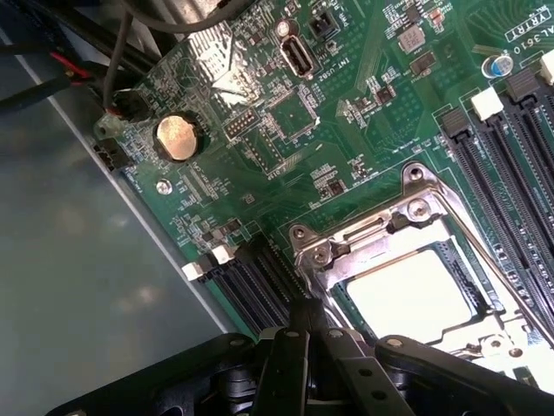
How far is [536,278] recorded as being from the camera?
0.133m

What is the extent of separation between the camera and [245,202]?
16.0 centimetres

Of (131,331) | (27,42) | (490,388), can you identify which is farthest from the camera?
(27,42)

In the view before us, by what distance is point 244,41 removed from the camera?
0.135 metres

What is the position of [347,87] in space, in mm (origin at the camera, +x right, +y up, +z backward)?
(27, 46, -131)

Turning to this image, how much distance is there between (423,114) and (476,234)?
5.2cm

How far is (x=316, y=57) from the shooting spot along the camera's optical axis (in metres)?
0.129

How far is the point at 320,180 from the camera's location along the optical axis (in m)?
0.146

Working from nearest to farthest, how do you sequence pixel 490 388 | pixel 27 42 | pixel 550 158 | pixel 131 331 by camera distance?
pixel 490 388
pixel 550 158
pixel 131 331
pixel 27 42

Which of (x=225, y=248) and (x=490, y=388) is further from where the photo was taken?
(x=225, y=248)

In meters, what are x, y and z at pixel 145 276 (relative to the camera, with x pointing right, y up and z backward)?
(-0.061, -0.032, -0.158)

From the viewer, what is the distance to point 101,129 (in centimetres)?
16.7

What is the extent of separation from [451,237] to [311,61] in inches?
3.40

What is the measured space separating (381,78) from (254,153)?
0.058 m

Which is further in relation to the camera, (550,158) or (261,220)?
(261,220)

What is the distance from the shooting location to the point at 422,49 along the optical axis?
11.9cm

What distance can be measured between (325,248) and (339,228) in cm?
1.1

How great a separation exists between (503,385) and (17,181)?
167 millimetres

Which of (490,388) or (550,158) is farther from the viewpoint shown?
(550,158)

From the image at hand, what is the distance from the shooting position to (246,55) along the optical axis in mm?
136

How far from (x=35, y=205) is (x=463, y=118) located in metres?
0.156

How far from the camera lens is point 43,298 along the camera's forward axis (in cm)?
11.7

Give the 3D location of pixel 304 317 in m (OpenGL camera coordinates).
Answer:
(0.010, -0.041, -0.126)
